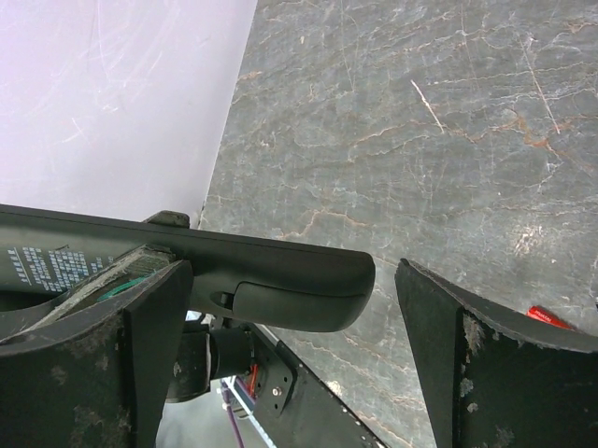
Question: From the camera, how far is point (136, 82)?
Options: 307 millimetres | 584 millimetres | 162 millimetres
Answer: 584 millimetres

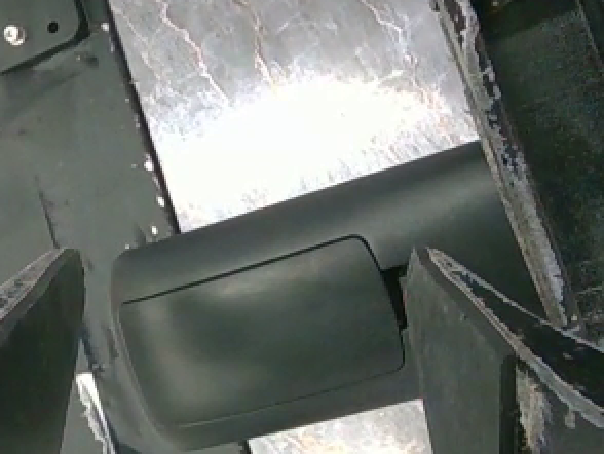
Question: From the camera, how far is point (120, 376)?
Options: 97 millimetres | 768 millimetres | 194 millimetres | 385 millimetres
Answer: 385 millimetres

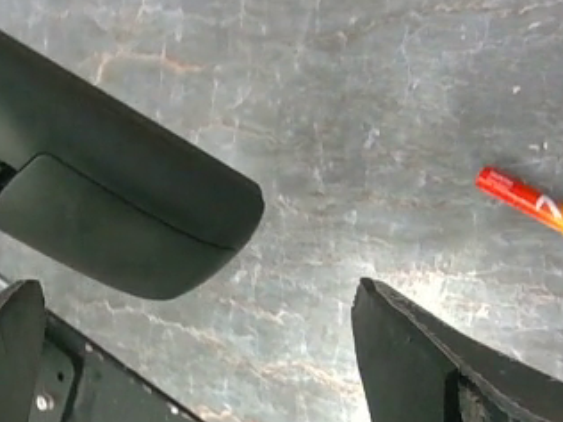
Question: From the camera, how far is point (218, 155)?
Options: 225 millimetres | 1127 millimetres | 659 millimetres | 385 millimetres
Answer: 385 millimetres

